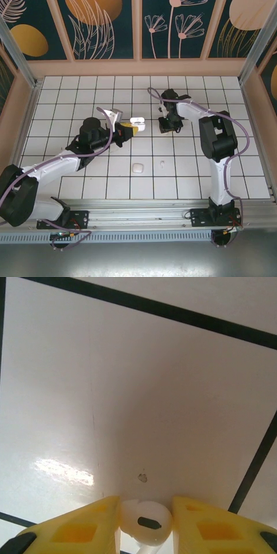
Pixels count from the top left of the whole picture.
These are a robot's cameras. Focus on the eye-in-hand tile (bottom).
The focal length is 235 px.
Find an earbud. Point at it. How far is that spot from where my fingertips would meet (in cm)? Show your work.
Where the fingertips would meet: pixel (146, 508), depth ≈ 9.3 cm
Earbud: pixel (143, 521), depth ≈ 8.4 cm
Ahead = object depth - fingertip depth = 8.4 - 9.3 = -0.9 cm
Right of the fingertips ≈ -0.1 cm
Down from the fingertips ≈ 0.1 cm
Distance = √(ahead² + right² + down²) = √((-0.9)² + (-0.1)² + 0.1²) = 0.9 cm
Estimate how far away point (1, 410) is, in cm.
8.9
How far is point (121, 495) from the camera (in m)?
0.095
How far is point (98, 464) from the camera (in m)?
0.091
